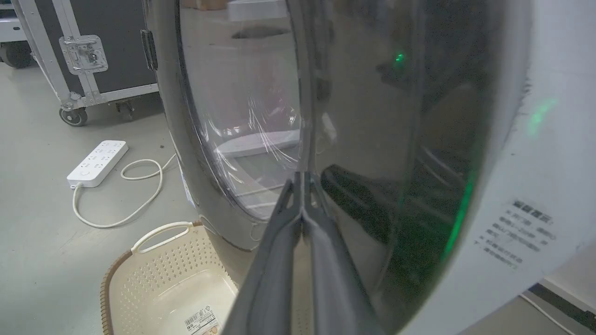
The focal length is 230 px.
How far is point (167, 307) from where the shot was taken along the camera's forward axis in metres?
0.48

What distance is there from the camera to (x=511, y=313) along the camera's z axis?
1.812 ft

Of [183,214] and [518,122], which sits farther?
[183,214]

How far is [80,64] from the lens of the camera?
0.80 metres

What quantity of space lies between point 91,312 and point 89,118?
0.97 m

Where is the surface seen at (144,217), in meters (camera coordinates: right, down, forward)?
(-0.448, 0.151, 0.660)

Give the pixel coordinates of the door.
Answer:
(242, 116)

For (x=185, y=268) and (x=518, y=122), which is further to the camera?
(x=185, y=268)

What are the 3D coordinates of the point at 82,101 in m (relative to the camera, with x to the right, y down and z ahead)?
(-0.837, -0.255, 0.854)

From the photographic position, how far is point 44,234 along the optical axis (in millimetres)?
575

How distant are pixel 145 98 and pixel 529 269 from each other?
1.59m

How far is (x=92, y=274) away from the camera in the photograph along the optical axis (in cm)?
51.7

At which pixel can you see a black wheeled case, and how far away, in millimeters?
[93, 51], 800 millimeters

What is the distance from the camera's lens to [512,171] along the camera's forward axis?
0.425ft

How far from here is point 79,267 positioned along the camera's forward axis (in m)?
0.53

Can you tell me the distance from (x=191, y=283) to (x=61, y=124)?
1045mm

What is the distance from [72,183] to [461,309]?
39.78 inches

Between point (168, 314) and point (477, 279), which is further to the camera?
point (168, 314)

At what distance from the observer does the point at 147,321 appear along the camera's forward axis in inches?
17.72
